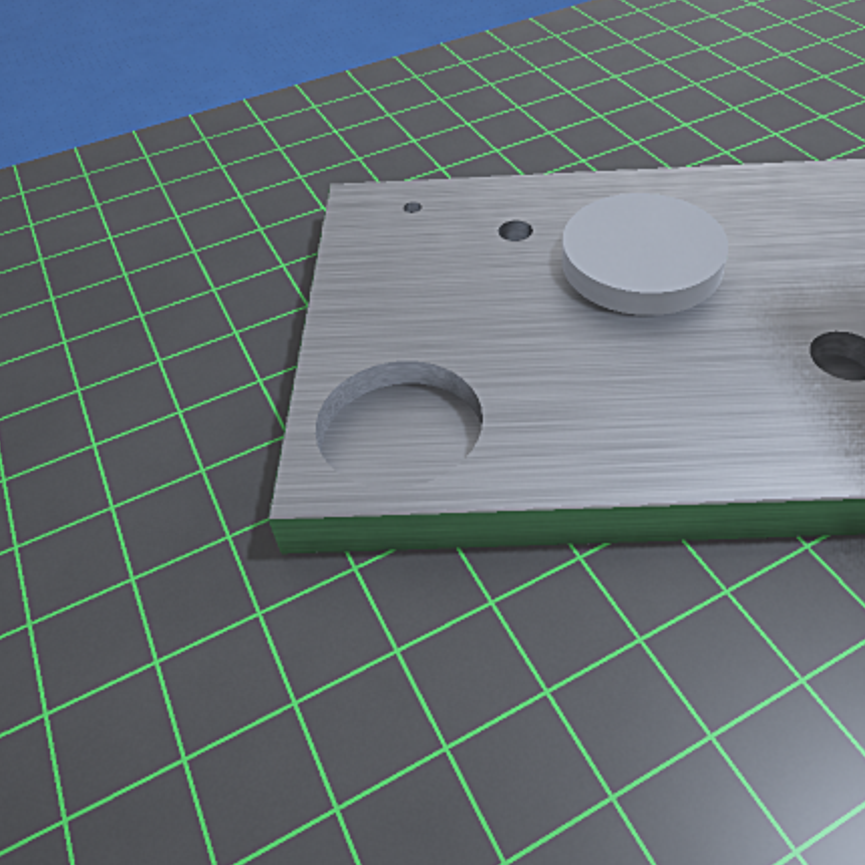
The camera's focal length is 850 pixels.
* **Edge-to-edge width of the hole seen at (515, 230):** 12 mm
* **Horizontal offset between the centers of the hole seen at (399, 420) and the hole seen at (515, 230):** 94 mm
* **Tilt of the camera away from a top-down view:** 40 degrees
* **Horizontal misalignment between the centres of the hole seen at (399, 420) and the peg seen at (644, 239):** 102 mm
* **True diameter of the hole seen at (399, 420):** 47 mm
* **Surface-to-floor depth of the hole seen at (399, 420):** 10 mm
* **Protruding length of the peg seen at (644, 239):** 9 mm
